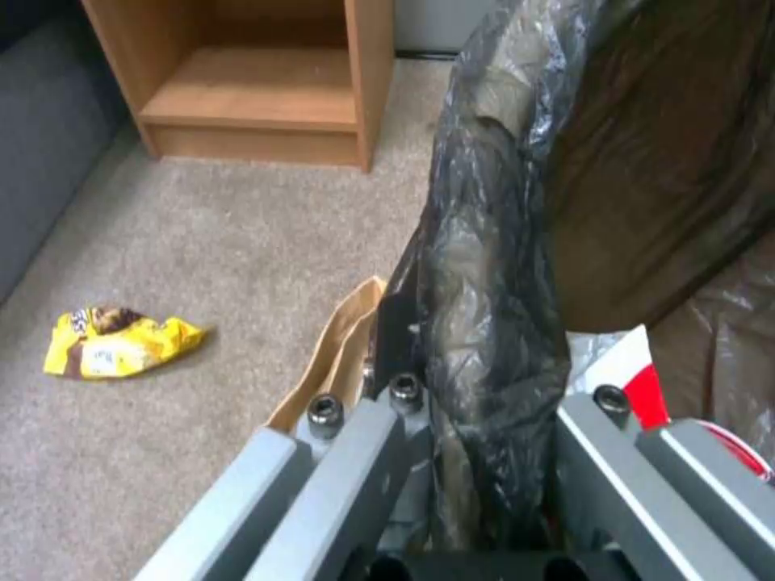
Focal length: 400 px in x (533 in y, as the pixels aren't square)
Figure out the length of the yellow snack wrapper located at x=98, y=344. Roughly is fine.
7 inches

